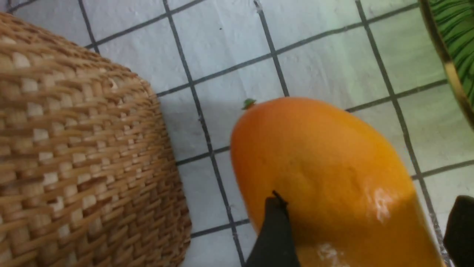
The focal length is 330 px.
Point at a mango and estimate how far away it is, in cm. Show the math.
Location: (326, 178)
Edge pixels: (237, 182), (412, 182)
Apparent size = 412 - 237 = 175 px
Physical size ~ 6.2 cm
Depth = focal length * physical size / apparent size = 330 * 6.2 / 175 = 11.7 cm
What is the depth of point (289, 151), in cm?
11.6
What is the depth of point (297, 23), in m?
0.187
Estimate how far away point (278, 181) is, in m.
0.117
